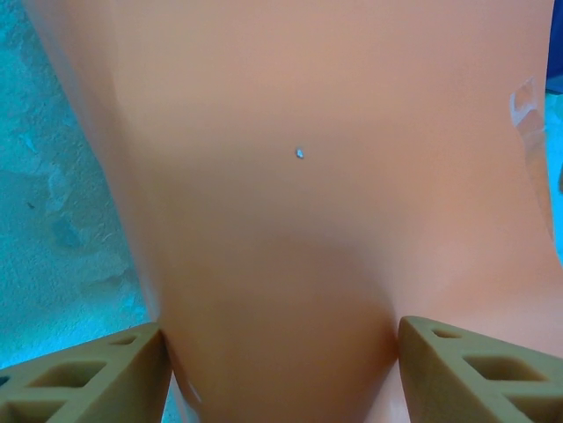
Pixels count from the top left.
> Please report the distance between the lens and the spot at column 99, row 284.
11.4 cm
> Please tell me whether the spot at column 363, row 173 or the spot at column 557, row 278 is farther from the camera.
the spot at column 557, row 278
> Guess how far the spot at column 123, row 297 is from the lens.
11.8 cm
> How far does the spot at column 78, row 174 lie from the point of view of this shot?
11.1 cm
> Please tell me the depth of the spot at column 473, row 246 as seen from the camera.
11.2 cm
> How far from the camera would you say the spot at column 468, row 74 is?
10.6 cm
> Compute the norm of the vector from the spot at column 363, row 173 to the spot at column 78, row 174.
9.0 cm
